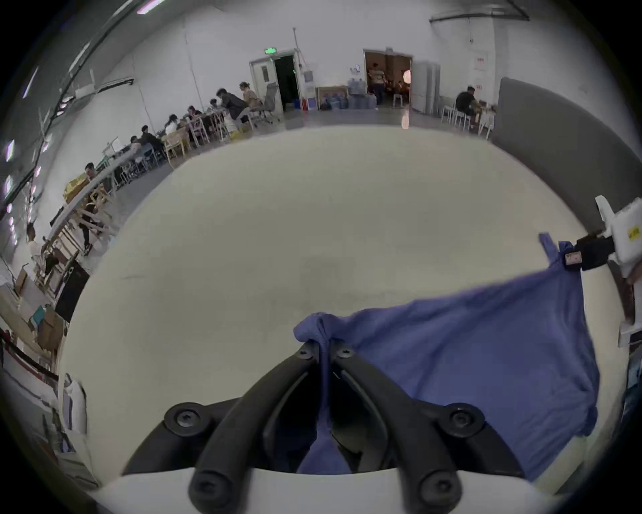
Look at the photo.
- Q: distance between the point at [181, 254] and the point at [306, 235]?
1. 52.8 centimetres
2. 103.8 centimetres
3. 26.8 centimetres
4. 13.6 centimetres
- 3
- From where this photo was taken, how far away is the point at [380, 202]?
1. 73.2 centimetres
2. 148.6 centimetres
3. 36.1 centimetres
4. 17.8 centimetres
- 3
- Compute the depth of the point at [350, 307] in camera coordinates.
1. 8.7 centimetres
2. 23.1 centimetres
3. 37.6 centimetres
4. 14.2 centimetres
- 2
- delta depth the point at [368, 93] vs the point at [181, 254]?
1. 228.0 centimetres
2. 405.0 centimetres
- 2
